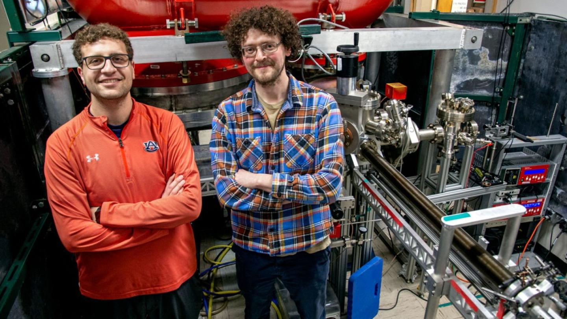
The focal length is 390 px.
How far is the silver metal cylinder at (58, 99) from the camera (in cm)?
164.0
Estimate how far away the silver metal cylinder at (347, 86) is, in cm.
178.0
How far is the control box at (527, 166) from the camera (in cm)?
241.0
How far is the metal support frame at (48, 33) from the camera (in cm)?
163.5
